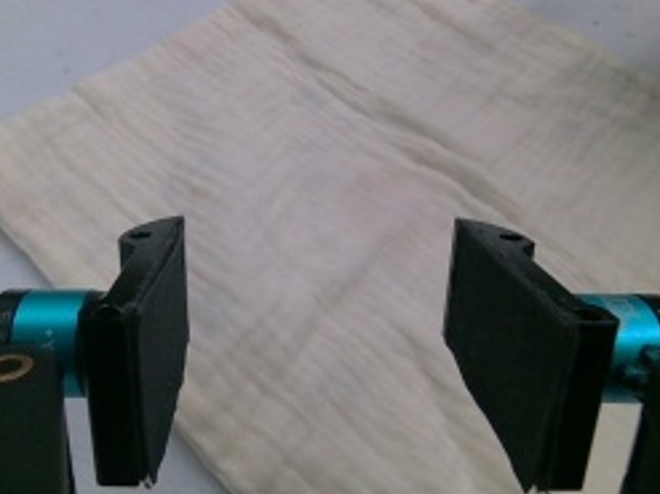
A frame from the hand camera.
1. Of point x=412, y=359 and point x=300, y=468, which one is farther from the camera?
Of point x=300, y=468 and point x=412, y=359, the one sitting further away is point x=412, y=359.
2. Estimate depth: point x=188, y=433.
In this image, the depth of point x=188, y=433 is roughly 166 millimeters.
3. How much distance lies between point x=541, y=76 and point x=36, y=169, point to point?
From point x=541, y=76 to point x=36, y=169 it is 247 millimeters.
4. How long would a straight line from point x=519, y=65 to point x=479, y=489 be?
Going straight from point x=519, y=65 to point x=479, y=489 covers 220 millimeters.
